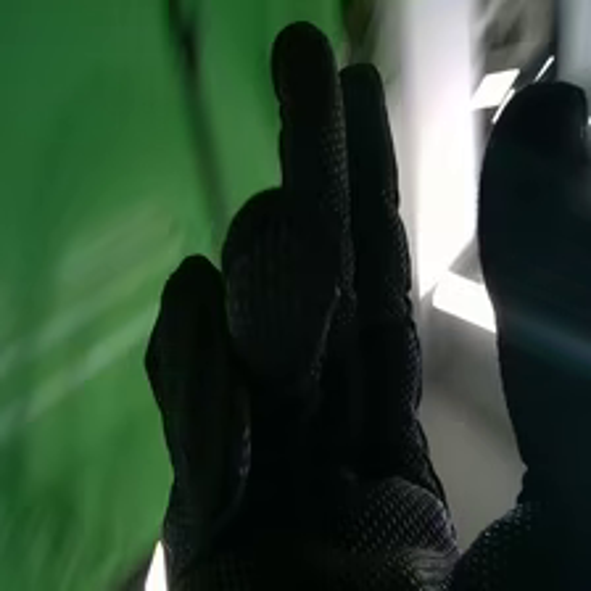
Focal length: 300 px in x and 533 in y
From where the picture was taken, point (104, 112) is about 1001 millimeters away.
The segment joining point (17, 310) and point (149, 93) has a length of 584 millimeters.
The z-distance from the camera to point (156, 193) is 1118 millimeters.
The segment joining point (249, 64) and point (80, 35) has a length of 579 millimeters.
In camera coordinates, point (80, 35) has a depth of 946 millimeters.
